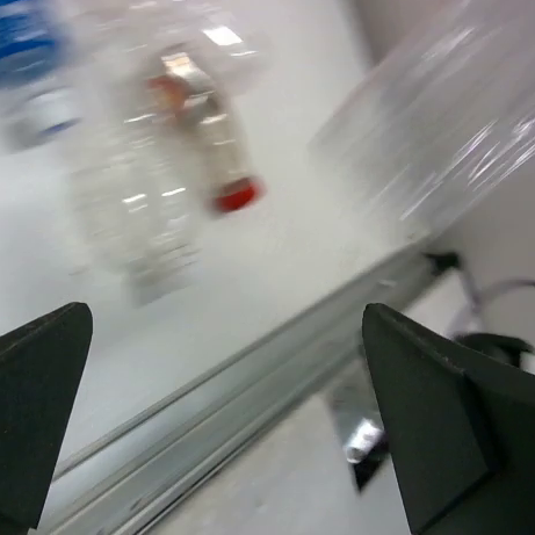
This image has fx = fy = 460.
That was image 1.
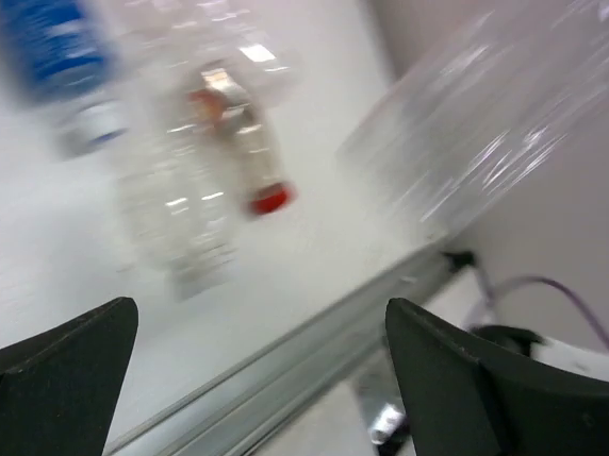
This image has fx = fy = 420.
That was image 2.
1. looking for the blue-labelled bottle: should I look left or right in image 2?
left
